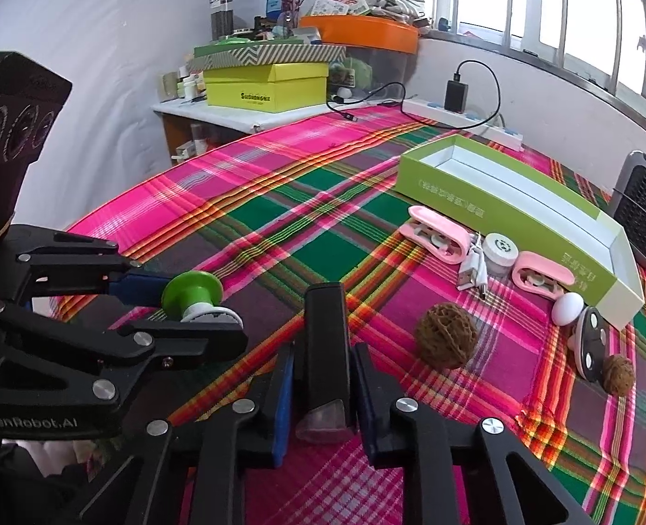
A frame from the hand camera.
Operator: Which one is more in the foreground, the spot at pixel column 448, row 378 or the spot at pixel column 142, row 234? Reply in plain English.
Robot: The spot at pixel column 448, row 378, it seems.
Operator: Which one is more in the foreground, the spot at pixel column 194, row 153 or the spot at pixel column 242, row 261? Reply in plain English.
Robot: The spot at pixel column 242, row 261 is the nearer one.
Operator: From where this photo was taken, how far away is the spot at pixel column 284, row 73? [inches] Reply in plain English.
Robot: Its depth is about 16.6 in.
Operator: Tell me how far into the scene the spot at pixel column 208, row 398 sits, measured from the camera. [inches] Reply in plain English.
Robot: 4.3 in or so.
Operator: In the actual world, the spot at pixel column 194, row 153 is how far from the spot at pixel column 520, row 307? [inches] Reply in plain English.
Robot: I get 40.0 in.
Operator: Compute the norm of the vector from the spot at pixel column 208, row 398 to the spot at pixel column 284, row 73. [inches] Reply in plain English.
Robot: ~19.9 in
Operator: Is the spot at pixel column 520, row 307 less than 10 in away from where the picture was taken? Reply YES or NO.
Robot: YES
